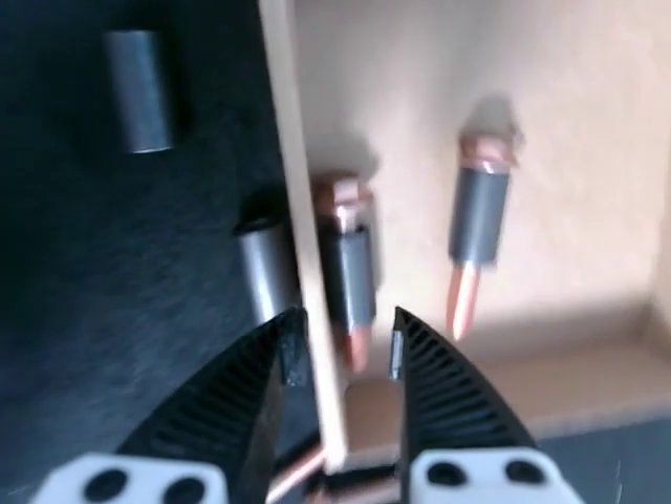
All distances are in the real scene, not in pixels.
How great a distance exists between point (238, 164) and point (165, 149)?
26 millimetres

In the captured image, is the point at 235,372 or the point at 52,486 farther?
the point at 235,372

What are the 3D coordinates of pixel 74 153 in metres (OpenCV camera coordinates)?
(-0.087, -0.031, 0.164)

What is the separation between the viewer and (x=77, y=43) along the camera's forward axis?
0.153 metres

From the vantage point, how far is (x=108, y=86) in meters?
0.159

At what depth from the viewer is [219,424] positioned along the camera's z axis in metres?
0.089

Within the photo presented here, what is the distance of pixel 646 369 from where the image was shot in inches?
8.79

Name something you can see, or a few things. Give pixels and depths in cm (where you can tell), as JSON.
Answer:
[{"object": "black tabletop", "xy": [63, 264], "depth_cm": 17.6}, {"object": "cardboard box", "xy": [302, 158]}]

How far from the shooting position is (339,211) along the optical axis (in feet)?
0.609

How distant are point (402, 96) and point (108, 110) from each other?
0.344ft

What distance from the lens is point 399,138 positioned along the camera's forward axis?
18.7 centimetres

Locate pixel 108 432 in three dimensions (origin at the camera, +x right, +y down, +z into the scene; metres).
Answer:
(-0.093, 0.078, 0.201)

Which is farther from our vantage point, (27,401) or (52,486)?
(27,401)

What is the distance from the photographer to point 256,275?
18.5 centimetres

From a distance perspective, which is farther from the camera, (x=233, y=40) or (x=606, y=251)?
(x=606, y=251)

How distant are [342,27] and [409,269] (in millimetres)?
99

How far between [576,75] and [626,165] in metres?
0.050

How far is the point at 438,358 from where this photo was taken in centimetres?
11.3
